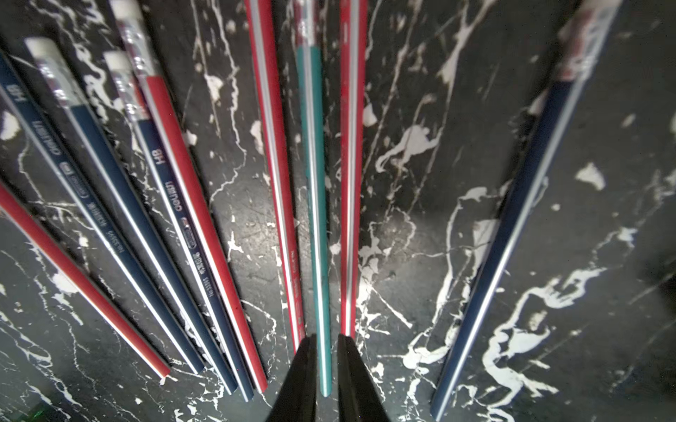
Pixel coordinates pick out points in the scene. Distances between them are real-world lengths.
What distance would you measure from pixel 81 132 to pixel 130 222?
0.036m

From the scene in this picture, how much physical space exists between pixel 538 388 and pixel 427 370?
59 millimetres

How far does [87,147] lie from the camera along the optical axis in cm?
9.1

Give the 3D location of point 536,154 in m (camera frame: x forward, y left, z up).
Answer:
(0.073, -0.065, 0.017)

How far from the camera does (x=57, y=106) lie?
0.305 feet

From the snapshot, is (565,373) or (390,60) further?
(565,373)

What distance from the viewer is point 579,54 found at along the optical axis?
0.063 metres

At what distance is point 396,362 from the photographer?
0.134m

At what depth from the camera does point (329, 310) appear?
0.387ft

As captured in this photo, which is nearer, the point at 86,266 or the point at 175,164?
the point at 175,164

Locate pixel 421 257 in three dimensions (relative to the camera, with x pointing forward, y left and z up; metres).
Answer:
(0.102, -0.040, -0.017)

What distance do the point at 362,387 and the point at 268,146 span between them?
7.7 cm

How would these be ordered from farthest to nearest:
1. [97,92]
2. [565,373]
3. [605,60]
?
[565,373] → [97,92] → [605,60]

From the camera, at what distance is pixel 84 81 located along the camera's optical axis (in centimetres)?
8.7

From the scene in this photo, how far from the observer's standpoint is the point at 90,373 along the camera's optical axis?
0.616 feet

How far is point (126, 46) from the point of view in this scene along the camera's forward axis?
0.244ft

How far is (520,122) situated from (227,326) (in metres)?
0.157

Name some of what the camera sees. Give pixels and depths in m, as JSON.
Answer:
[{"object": "teal pencil", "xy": [311, 164], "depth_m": 0.085}, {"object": "loose pencils", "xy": [202, 219], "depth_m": 0.101}]
